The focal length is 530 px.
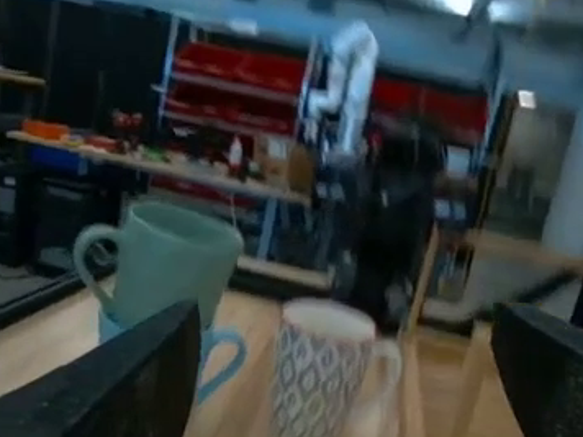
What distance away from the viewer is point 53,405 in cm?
6.3

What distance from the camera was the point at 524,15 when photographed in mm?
3091

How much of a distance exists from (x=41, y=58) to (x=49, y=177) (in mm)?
1207

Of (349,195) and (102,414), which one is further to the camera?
(349,195)

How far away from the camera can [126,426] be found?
0.072 meters

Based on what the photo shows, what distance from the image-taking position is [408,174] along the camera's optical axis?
0.612m

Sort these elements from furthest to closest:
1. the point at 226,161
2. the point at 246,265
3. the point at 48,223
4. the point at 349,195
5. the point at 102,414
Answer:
the point at 226,161 > the point at 48,223 > the point at 246,265 > the point at 349,195 > the point at 102,414

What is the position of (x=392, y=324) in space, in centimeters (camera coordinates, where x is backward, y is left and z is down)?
(-74.2, -14.3, 15.1)

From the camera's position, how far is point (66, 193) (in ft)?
8.411

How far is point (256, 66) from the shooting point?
3.315 metres

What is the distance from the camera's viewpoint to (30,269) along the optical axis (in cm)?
244.9

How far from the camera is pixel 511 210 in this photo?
3345 mm

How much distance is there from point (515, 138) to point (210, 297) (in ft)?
10.915

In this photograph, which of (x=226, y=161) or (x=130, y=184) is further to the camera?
(x=226, y=161)

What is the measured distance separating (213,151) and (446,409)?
8.488 ft

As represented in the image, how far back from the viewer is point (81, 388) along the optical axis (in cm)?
6.8

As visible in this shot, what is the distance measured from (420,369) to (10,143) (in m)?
3.043

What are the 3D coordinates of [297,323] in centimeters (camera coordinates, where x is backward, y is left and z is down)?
(-43.1, -0.5, 8.6)

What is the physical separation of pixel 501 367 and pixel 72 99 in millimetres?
3645

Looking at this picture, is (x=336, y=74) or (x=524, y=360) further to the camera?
(x=336, y=74)

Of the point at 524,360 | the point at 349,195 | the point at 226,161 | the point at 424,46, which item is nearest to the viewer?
the point at 524,360

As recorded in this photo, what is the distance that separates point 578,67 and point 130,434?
360.7 cm

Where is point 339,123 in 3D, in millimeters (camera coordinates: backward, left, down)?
(-2528, -232, -449)
